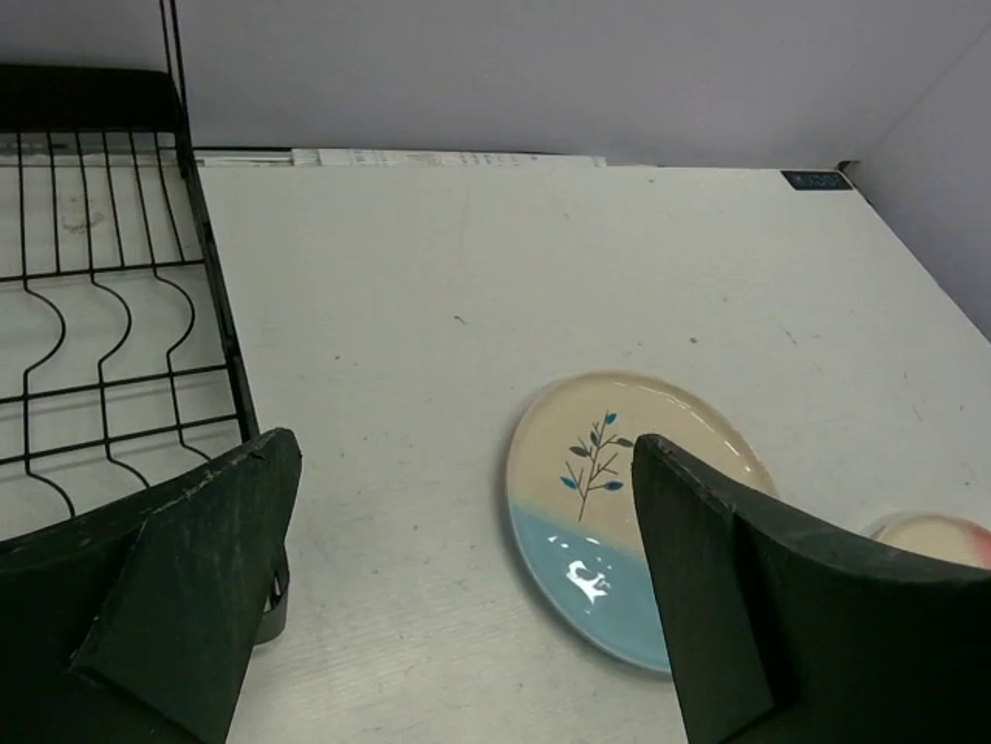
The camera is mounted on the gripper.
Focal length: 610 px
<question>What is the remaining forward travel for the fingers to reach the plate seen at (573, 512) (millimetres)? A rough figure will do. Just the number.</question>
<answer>98</answer>
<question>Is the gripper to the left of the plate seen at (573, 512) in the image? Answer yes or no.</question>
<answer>Yes</answer>
